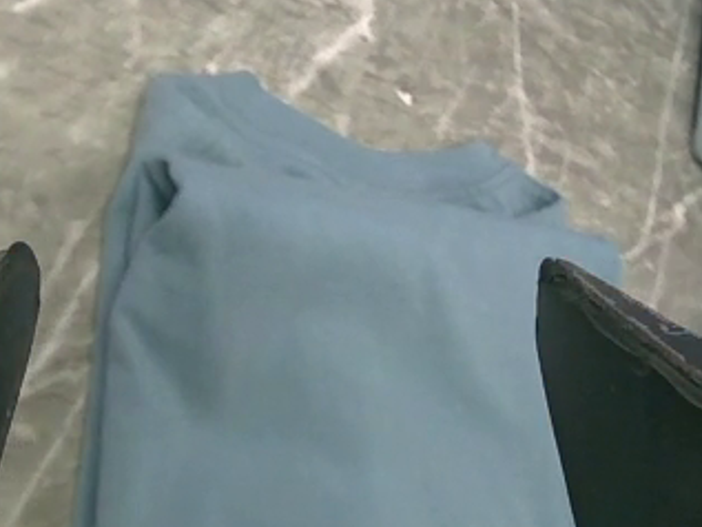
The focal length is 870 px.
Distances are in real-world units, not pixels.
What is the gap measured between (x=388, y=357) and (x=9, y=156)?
17.3 cm

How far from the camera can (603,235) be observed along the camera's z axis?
51.6 centimetres

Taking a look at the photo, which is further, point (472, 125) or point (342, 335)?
point (472, 125)

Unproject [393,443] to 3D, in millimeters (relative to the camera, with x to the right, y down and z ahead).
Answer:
(17, 74, 370)

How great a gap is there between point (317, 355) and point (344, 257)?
42 millimetres

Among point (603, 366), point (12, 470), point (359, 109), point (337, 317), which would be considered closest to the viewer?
point (603, 366)

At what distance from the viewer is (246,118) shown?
0.373 metres

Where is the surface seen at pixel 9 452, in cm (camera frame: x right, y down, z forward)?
(-11.5, 6.3, 29.4)

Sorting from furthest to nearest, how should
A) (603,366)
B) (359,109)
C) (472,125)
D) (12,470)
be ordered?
(472,125) → (359,109) → (12,470) → (603,366)

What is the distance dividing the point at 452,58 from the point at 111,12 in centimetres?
19.5

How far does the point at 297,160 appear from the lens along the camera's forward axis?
0.387m

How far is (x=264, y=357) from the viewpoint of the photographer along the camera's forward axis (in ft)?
1.090

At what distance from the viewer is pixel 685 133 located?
59.4 cm

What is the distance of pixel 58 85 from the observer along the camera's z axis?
12.74 inches

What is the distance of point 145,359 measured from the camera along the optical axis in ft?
0.996

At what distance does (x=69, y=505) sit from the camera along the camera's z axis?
304 millimetres

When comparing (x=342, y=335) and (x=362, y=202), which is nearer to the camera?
(x=342, y=335)

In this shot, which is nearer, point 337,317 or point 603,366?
point 603,366

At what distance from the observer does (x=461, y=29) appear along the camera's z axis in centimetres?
47.3

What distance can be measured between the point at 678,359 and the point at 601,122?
1.520 feet

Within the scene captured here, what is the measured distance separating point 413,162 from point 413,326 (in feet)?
0.296

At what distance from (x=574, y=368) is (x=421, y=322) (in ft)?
0.850

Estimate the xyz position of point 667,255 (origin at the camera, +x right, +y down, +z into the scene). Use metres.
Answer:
(0.198, -0.006, 0.553)
